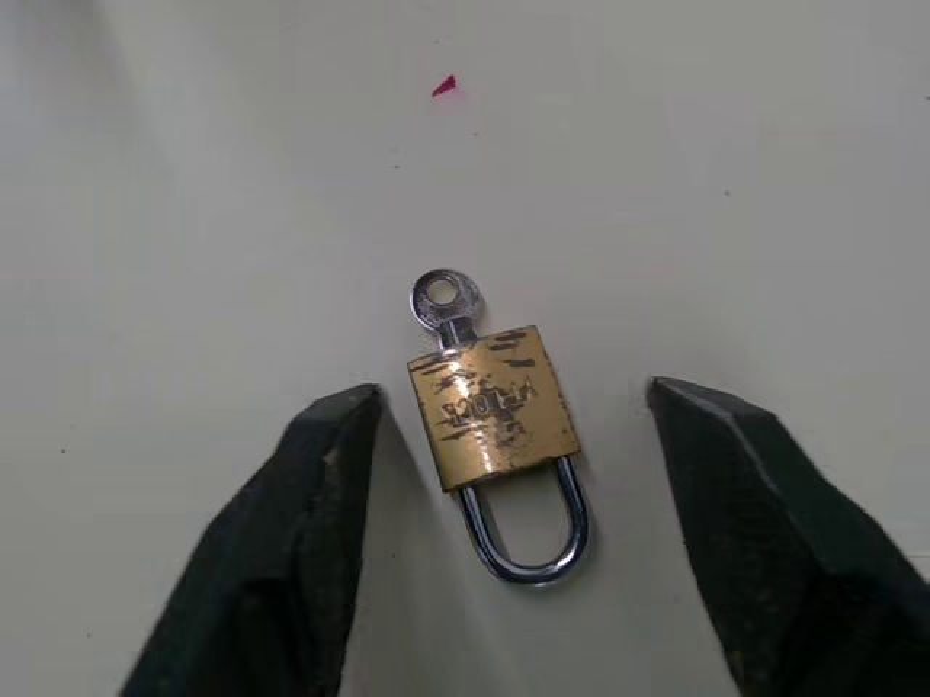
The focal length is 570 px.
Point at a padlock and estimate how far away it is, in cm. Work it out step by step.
Pixel: (488, 395)
Edges: (445, 269), (549, 581)
Size in pixels = sqrt((549 - 445)**2 + (581 - 269)**2) = 329 px
Actual size ~ 6.0 cm
Depth = focal length * actual size / size in pixels = 570 * 6.0 / 329 = 10.4 cm
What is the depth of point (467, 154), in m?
0.129
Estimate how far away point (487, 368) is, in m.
0.101
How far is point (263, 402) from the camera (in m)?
0.110
